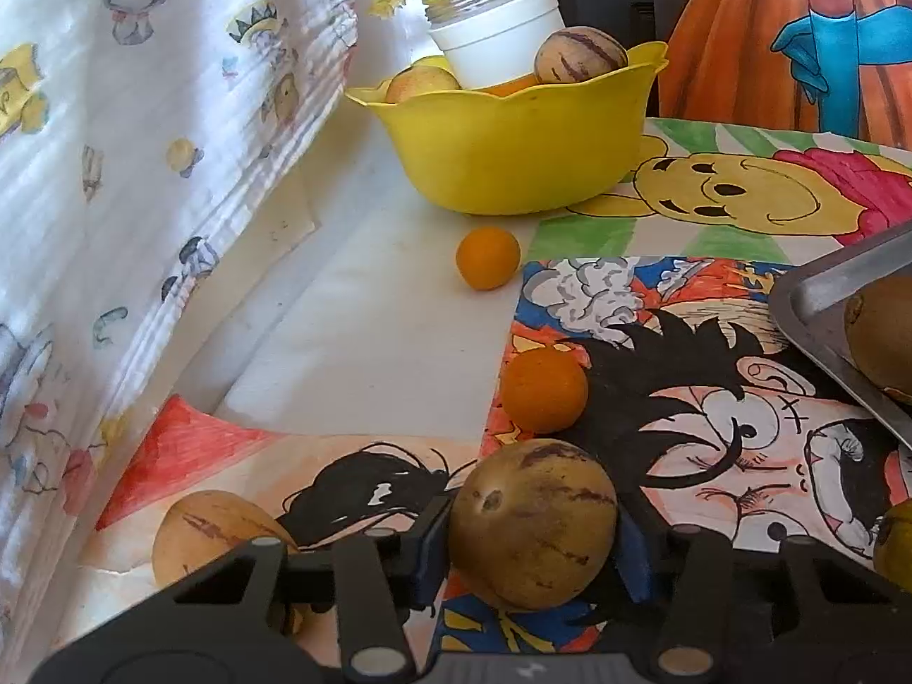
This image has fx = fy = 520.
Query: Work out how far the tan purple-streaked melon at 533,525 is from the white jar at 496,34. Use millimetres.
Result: about 267 millimetres
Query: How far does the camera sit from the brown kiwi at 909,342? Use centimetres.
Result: about 15.9 centimetres
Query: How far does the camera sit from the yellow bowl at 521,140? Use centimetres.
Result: about 26.8 centimetres
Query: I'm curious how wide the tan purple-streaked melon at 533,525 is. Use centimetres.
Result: about 4.2 centimetres
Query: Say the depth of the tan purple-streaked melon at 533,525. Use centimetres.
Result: about 11.9 centimetres
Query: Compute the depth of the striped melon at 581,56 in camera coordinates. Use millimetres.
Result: about 236 millimetres
